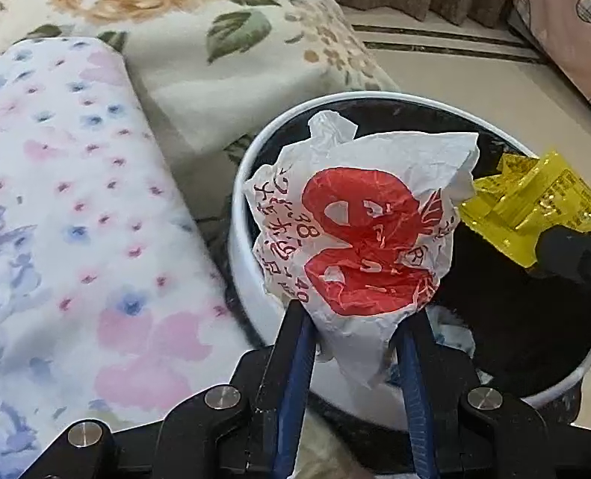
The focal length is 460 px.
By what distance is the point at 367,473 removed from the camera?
16.9 cm

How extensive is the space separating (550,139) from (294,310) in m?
1.392

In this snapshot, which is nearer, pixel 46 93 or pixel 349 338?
pixel 349 338

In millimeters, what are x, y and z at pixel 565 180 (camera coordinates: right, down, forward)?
(108, -22, 163)

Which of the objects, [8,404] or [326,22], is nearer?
[8,404]

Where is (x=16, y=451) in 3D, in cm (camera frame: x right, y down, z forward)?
(-11.5, 8.8, 14.8)

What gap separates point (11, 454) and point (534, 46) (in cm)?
199.3

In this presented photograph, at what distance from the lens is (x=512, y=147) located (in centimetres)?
26.6

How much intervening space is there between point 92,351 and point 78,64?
0.233 meters

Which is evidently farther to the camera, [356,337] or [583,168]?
[583,168]

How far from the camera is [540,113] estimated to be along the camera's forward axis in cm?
131.7

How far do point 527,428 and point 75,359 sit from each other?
0.175 metres

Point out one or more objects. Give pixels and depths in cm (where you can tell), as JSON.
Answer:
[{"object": "yellow wrapper", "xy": [545, 205], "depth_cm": 16.3}, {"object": "white trash bin", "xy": [245, 227]}]

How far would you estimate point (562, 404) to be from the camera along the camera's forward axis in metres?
0.179

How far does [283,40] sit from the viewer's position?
1.291 feet

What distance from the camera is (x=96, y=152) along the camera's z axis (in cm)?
25.4

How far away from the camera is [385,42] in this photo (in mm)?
1426

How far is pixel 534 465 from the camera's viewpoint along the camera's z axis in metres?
0.057
